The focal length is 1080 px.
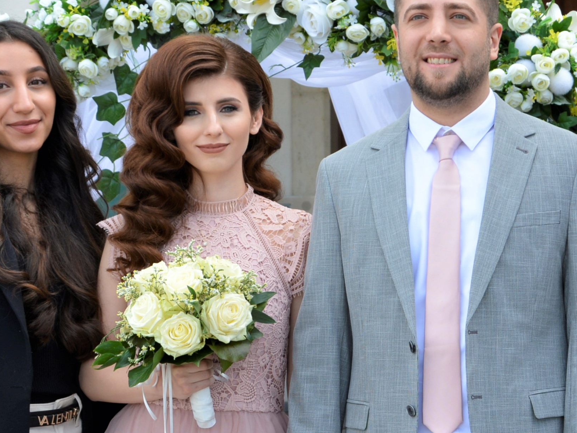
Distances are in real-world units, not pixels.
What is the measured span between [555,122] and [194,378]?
1.46 meters

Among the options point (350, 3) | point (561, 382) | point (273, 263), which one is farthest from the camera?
point (350, 3)

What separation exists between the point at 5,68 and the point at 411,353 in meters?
1.21

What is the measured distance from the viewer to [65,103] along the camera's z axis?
2.82 m

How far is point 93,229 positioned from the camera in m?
2.82

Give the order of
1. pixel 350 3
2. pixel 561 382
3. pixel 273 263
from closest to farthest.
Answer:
pixel 561 382
pixel 273 263
pixel 350 3

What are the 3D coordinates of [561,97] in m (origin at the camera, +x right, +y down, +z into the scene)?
(0.84, -0.37, 3.28)

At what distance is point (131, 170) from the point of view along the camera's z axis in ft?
8.87

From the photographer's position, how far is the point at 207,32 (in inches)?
142

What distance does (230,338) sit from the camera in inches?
94.0

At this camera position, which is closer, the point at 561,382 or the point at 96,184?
the point at 561,382

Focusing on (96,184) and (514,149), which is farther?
(96,184)

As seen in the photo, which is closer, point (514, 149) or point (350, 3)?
point (514, 149)

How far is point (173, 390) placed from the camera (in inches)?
102

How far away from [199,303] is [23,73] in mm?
771

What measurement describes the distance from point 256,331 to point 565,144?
2.67ft

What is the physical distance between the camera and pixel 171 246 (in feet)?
8.93

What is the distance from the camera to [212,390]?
2.68 metres

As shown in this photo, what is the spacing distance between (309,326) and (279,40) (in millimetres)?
1255

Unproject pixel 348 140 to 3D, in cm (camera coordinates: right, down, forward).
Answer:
(20, -25, 355)

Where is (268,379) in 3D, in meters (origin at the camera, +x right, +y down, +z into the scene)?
(-0.05, 0.41, 2.69)

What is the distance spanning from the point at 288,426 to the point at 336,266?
0.43m

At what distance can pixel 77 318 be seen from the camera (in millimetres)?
2616
